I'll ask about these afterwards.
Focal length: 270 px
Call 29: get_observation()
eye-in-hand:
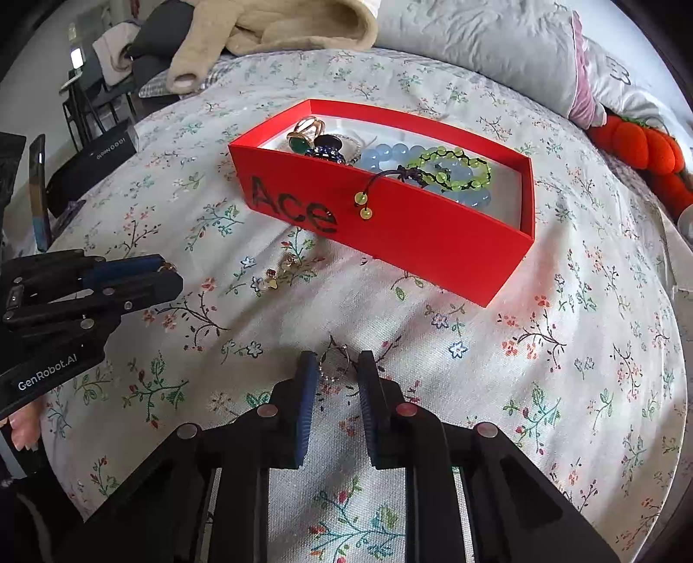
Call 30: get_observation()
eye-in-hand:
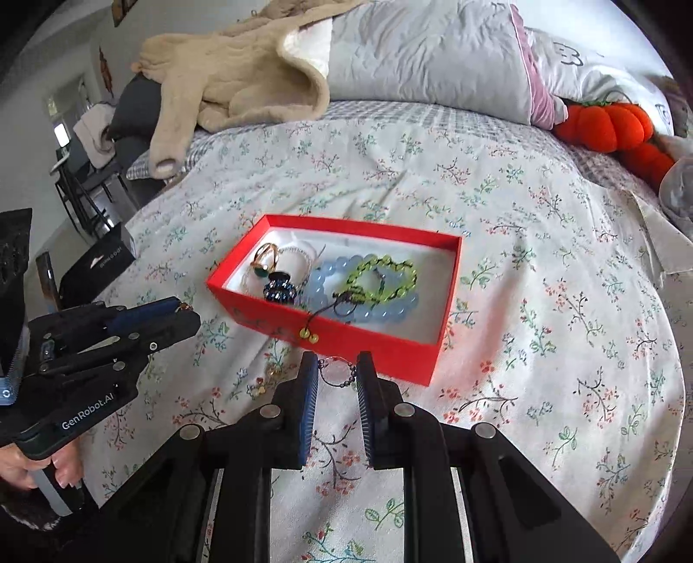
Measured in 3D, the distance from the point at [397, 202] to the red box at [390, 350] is 219 mm.
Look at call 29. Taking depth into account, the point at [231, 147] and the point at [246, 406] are 153 mm apart.
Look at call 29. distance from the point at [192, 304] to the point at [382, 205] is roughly 123 mm
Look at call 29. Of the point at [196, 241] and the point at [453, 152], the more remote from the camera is the point at [196, 241].
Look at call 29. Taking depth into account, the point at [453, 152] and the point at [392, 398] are 138 mm apart.
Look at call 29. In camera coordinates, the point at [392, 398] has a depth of 86 mm.
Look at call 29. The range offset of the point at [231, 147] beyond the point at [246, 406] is 38 mm.
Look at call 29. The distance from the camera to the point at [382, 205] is 123 mm.
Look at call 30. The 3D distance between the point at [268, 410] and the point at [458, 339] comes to 163 mm.
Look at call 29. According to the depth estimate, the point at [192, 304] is 145 mm from the camera.
